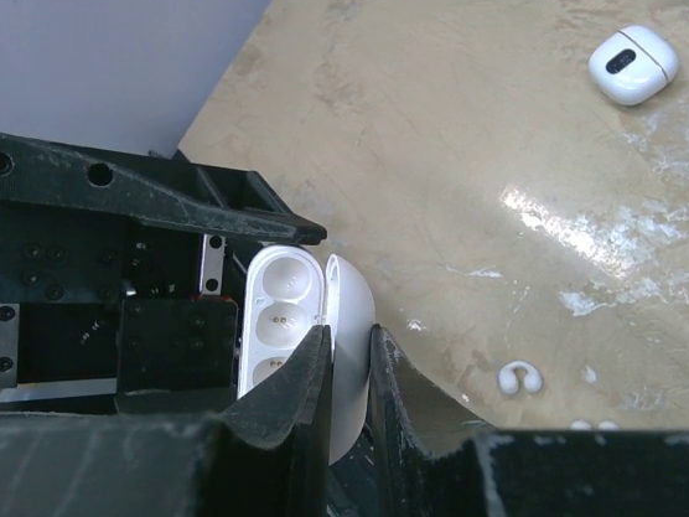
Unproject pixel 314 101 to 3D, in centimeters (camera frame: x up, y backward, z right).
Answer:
(17.1, -53.9, -3.3)

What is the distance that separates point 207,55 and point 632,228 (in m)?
0.585

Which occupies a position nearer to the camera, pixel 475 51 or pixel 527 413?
pixel 527 413

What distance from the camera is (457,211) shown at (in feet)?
1.294

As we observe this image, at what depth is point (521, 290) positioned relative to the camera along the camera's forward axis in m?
0.345

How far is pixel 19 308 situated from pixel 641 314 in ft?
1.077

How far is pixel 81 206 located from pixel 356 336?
0.106 meters

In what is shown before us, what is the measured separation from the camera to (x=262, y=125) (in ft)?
1.907

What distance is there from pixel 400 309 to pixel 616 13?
27.7cm

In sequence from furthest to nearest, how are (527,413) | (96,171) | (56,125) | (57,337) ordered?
1. (56,125)
2. (527,413)
3. (57,337)
4. (96,171)

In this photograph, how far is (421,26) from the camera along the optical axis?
0.476m

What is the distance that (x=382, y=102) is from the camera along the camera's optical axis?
0.478 meters

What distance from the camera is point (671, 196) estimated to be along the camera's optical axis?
305mm

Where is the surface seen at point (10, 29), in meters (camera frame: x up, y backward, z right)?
(0.251, -0.547, -0.365)

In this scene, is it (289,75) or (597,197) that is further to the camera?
(289,75)

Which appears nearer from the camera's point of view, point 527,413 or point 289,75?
point 527,413

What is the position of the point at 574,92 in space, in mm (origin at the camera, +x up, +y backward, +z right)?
(125, -364, 173)

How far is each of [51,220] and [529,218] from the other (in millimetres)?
301

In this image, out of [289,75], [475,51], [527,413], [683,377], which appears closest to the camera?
[683,377]

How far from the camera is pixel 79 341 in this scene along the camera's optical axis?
20.4 centimetres

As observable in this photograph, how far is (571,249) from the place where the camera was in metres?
0.332

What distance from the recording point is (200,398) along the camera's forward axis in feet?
0.658

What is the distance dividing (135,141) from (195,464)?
73.3 centimetres
